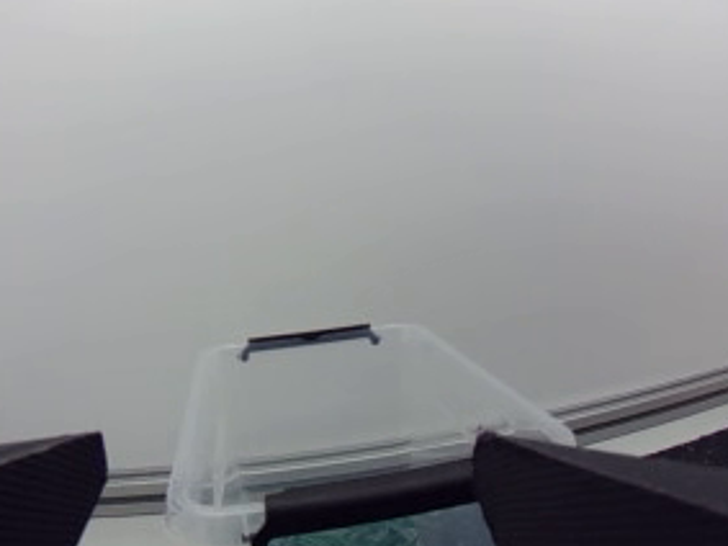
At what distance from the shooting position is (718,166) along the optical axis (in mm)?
696

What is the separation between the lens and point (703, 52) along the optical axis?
0.674 m

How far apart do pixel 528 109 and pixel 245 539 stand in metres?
0.562

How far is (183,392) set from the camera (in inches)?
23.14

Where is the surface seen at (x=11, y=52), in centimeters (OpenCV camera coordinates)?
(-36.7, -24.2, 50.8)

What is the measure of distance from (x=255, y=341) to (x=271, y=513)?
0.281 metres

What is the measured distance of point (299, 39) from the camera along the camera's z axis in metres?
0.570

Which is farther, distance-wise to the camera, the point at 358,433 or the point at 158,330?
the point at 158,330

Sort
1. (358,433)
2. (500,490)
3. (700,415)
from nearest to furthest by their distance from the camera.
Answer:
(500,490) → (358,433) → (700,415)

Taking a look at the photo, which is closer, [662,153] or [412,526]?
[412,526]

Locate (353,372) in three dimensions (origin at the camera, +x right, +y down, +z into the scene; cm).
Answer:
(-0.8, 8.5, 49.6)

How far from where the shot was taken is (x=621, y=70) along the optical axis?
0.649 metres

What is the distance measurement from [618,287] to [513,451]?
0.656 meters

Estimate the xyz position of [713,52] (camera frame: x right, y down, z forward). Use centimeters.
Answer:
(50.5, -30.9, 67.8)

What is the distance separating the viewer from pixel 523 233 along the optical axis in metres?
0.644

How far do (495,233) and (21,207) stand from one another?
0.512m

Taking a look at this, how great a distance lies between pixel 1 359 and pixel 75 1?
0.400 m

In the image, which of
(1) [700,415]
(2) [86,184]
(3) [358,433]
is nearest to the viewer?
(3) [358,433]

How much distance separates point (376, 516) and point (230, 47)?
1.616 feet

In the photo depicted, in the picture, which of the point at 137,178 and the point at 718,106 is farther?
the point at 718,106

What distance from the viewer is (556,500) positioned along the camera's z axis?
78 mm

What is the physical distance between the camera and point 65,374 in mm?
560

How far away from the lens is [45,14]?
510 millimetres
